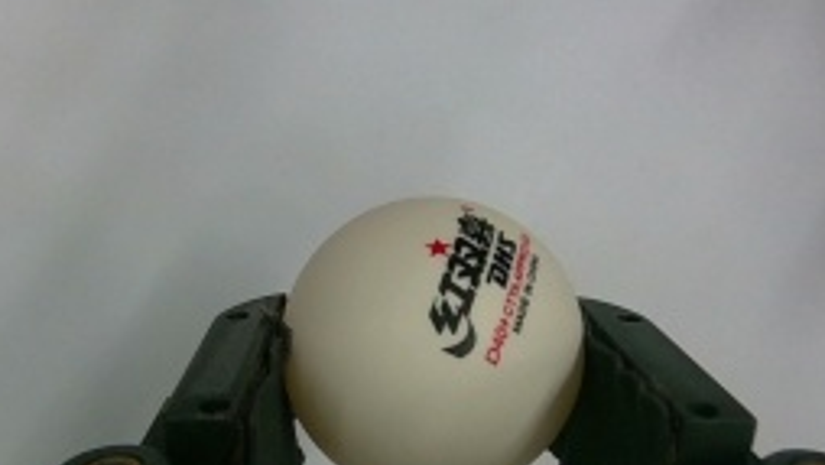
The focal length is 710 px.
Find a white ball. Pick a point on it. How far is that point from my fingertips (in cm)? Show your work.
Where the fingertips would meet: pixel (420, 378), depth ≈ 11.4 cm
White ball: pixel (433, 323), depth ≈ 8.5 cm
Ahead = object depth − fingertip depth = 8.5 − 11.4 = -2.9 cm
Right of the fingertips ≈ -0.1 cm
Down from the fingertips ≈ -0.8 cm
Total distance = √(ahead² + right² + down²) = √((-2.9)² + (-0.1)² + (-0.8)²) = 3.0 cm
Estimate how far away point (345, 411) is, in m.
0.090
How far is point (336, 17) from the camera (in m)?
0.210
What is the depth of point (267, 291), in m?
0.202
